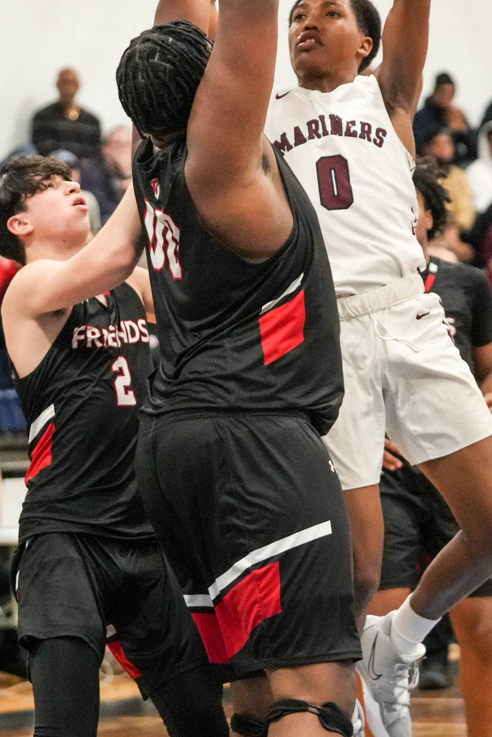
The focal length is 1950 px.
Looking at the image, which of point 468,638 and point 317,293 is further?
point 468,638

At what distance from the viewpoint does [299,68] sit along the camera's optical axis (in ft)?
15.9

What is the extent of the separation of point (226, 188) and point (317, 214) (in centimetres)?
82

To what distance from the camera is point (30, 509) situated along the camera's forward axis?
4.32 metres

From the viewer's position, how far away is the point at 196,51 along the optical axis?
3.73 metres

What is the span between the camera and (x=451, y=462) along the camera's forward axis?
470 centimetres

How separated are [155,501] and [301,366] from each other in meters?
0.39

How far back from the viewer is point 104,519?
4.24 m

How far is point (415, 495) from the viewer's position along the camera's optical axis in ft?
20.8

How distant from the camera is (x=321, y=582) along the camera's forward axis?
11.9 feet

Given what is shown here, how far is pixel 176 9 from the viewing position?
162 inches

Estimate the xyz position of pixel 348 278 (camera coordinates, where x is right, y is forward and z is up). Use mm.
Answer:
(246, 4659, 215)

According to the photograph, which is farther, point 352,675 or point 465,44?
point 465,44

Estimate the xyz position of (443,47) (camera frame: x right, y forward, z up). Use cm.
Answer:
(171, 1680, 278)

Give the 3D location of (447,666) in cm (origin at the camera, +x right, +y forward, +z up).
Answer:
(98, 945, -145)

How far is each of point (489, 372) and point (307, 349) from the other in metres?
2.48

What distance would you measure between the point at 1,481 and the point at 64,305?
239 inches

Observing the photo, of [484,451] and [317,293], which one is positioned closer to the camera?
[317,293]

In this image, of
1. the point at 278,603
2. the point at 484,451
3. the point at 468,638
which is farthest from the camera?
the point at 468,638

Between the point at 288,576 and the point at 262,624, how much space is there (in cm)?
11

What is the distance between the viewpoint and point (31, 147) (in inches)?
543

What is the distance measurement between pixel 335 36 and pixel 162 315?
1175 millimetres

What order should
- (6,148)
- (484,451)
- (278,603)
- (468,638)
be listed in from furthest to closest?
1. (6,148)
2. (468,638)
3. (484,451)
4. (278,603)
